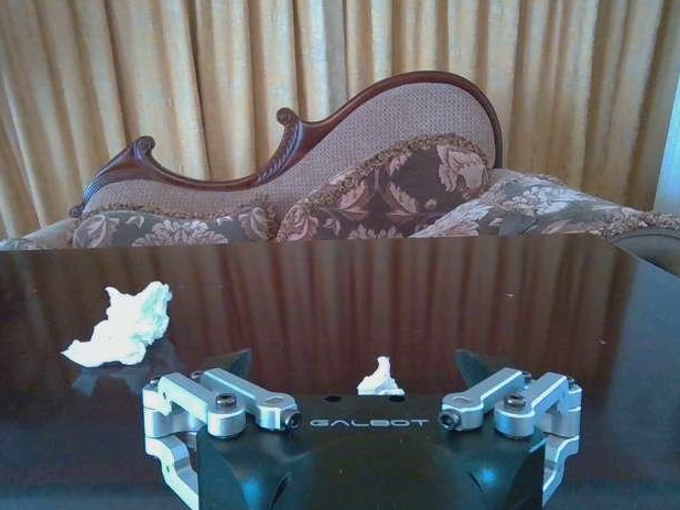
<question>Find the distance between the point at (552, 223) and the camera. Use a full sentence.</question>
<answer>The point at (552, 223) lies at roughly 99.8 cm from the camera.</answer>
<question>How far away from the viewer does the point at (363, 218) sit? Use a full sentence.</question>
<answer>From the viewpoint of this photo, the point at (363, 218) is 141.9 cm away.</answer>
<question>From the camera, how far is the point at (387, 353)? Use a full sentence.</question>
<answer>The camera sees the point at (387, 353) at a depth of 29.1 cm.</answer>
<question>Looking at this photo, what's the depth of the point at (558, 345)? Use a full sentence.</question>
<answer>Looking through the camera, the point at (558, 345) is about 29.4 cm away.</answer>
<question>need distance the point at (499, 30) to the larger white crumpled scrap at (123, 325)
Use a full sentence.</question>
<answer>The estimated distance from the larger white crumpled scrap at (123, 325) to the point at (499, 30) is 221.9 cm.</answer>
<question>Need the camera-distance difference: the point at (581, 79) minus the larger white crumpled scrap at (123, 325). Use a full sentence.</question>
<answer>How much farther the point at (581, 79) is than the larger white crumpled scrap at (123, 325) from the camera: 174.2 cm.</answer>
